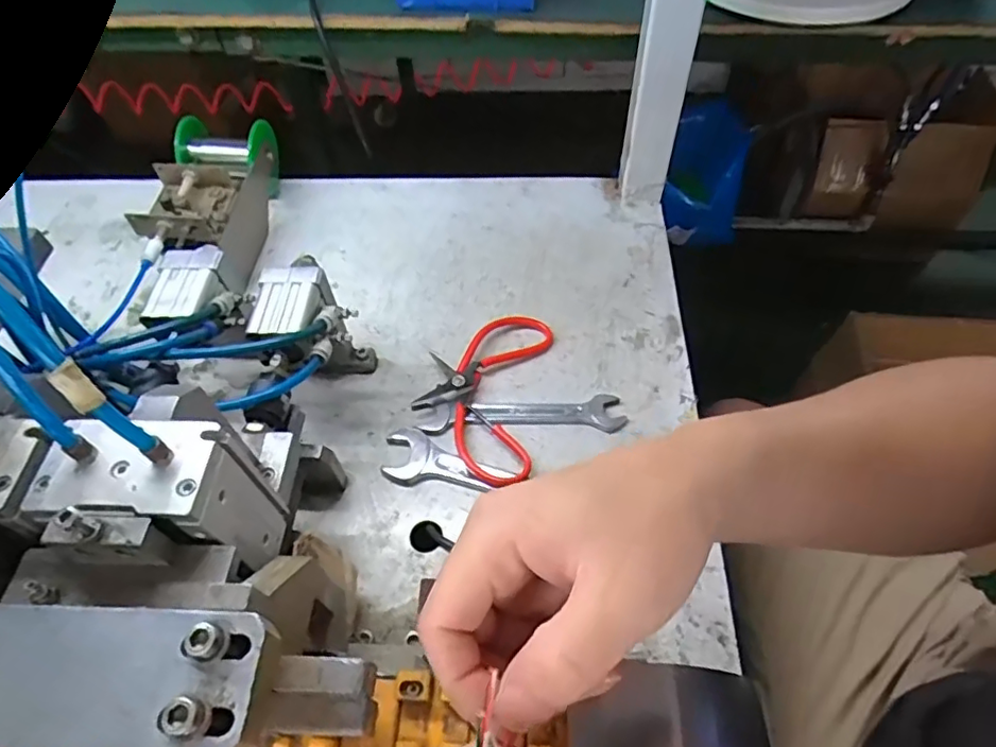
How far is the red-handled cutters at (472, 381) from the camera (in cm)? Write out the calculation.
Edges: (554, 336), (454, 446)
Physical span parallel to the image plane ≈ 11.6 cm
Span in the image = √((554 - 454)² + (446 - 336)²) = 149 px
Focal length ≈ 610 px
Distance = focal length · physical span / span in the image = 610 · 11.6 / 149 = 47.5 cm
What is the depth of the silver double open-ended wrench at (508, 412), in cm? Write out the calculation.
Edges: (417, 425), (624, 425)
Physical span parallel to the image plane ≈ 15.8 cm
Span in the image = 624 - 417 = 207 px
Distance = focal length · physical span / span in the image = 610 · 15.8 / 207 = 46.6 cm
